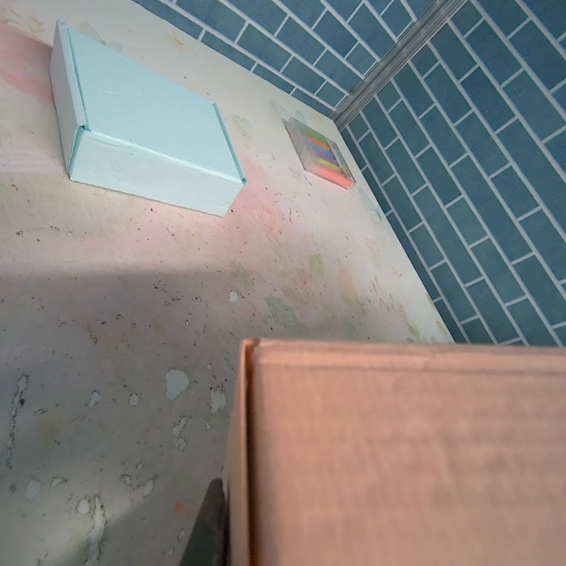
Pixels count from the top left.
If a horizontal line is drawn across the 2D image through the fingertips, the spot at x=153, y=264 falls above it.
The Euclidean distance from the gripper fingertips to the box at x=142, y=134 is 9.6 inches.
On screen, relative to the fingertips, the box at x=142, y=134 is higher.
